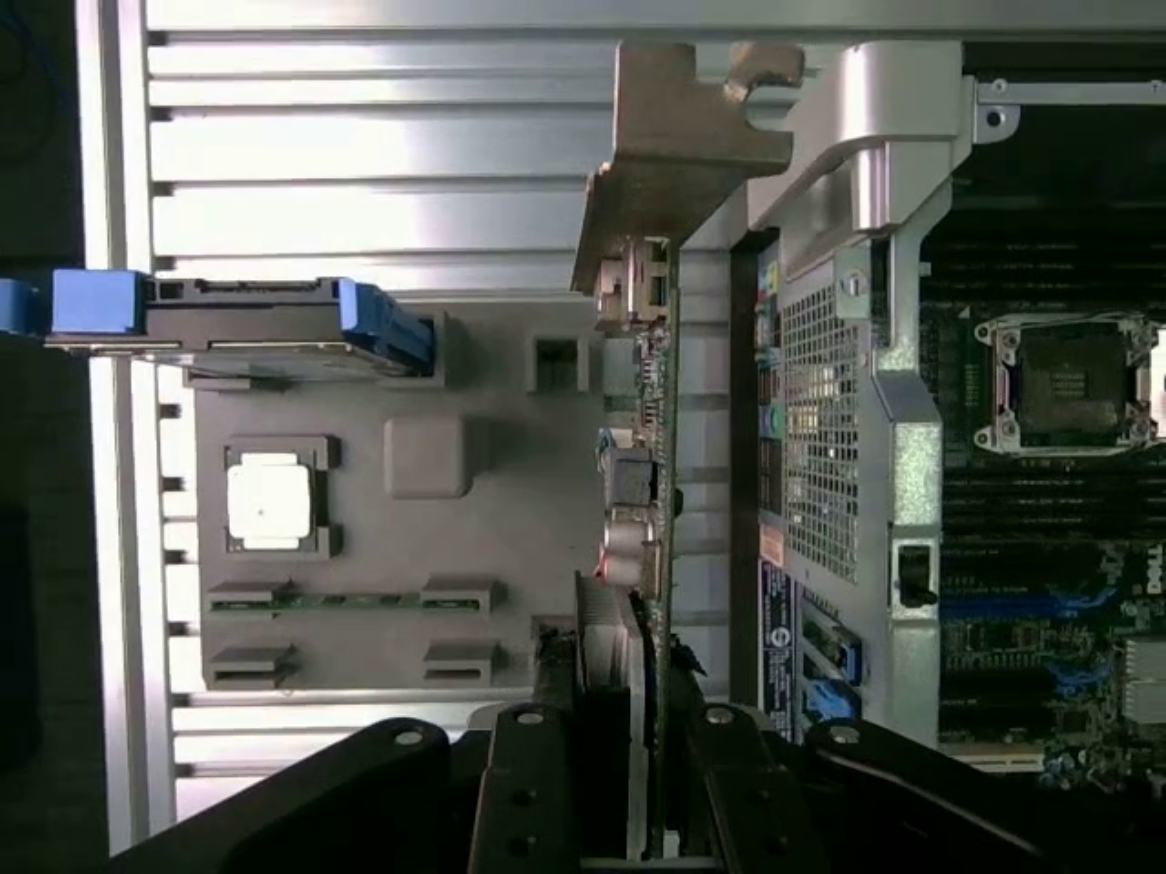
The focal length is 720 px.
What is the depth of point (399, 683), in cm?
38.5
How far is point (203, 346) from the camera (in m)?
0.234
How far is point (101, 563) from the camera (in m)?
0.389
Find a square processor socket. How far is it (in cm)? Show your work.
Position in the image: (1070, 396)
Endpoints: (995, 384), (1150, 384)
Apparent size = 1150 - 995 = 155 px
Actual size ≈ 8.1 cm
Distance from the camera = focal length × actual size / apparent size = 720 × 8.1 / 155 = 37.6 cm
